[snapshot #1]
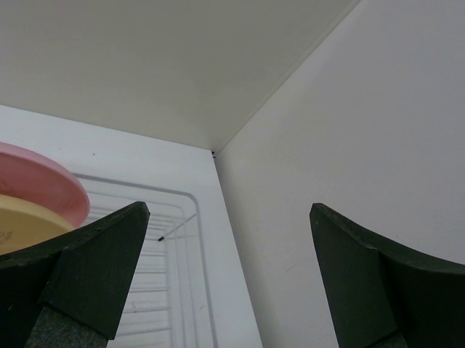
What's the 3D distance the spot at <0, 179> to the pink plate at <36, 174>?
Roughly 1.2in
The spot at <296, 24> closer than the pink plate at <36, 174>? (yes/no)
No
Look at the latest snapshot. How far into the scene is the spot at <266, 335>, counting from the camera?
Roughly 21.4in
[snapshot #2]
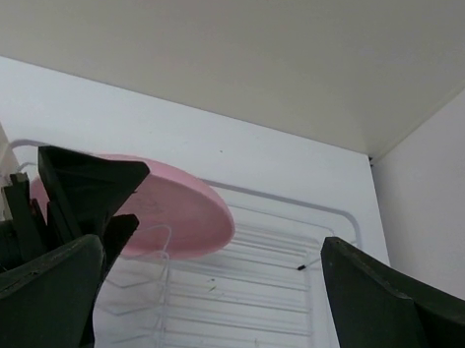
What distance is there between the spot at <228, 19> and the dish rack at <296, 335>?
Roughly 16.2in
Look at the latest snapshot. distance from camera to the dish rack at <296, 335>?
Roughly 18.9in
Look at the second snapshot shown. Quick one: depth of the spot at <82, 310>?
Roughly 5.1in
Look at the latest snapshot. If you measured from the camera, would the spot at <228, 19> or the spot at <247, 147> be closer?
The spot at <228, 19>
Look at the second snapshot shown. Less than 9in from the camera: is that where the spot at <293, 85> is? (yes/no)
No
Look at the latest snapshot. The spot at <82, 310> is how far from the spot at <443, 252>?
Roughly 22.5in
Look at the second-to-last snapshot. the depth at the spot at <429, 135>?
Roughly 15.3in
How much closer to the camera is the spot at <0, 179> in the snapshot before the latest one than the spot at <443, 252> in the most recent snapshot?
11.5in
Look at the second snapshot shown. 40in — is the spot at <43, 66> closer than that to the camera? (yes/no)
Yes
